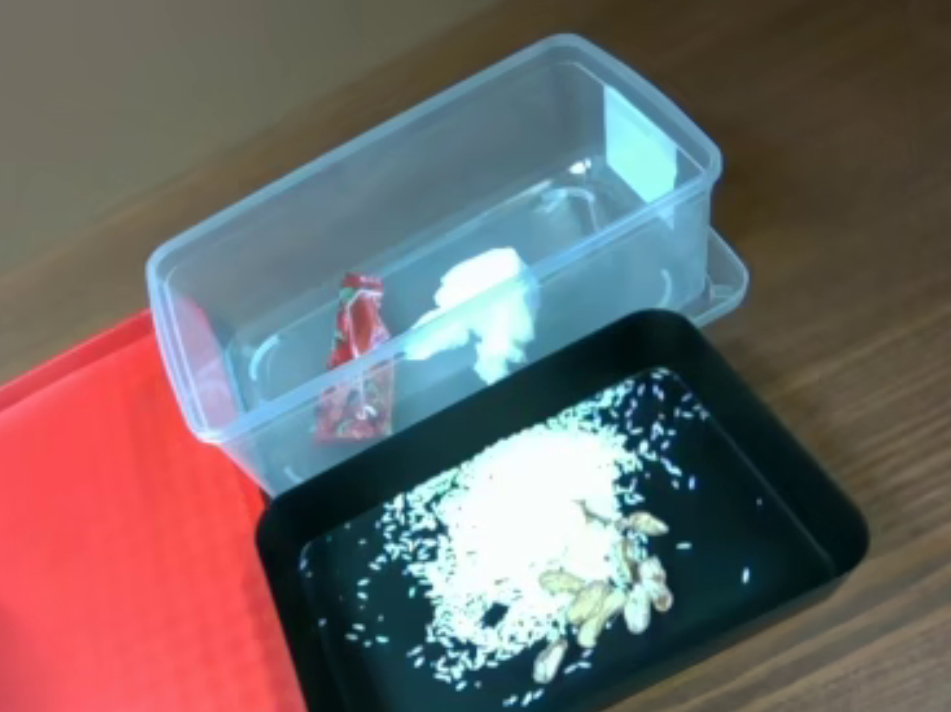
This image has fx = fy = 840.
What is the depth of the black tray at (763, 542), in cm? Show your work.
Physical size ≈ 27.0 cm
Opposite edges: (300, 672), (782, 427)
Apparent size = √((782 − 300)² + (672 − 427)²) = 541 px
Depth = focal length × physical size ÷ apparent size = 840 × 27.0 ÷ 541 = 41.9 cm
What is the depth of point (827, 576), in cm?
39.3
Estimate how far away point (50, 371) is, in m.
0.662
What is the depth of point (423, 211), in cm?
58.3
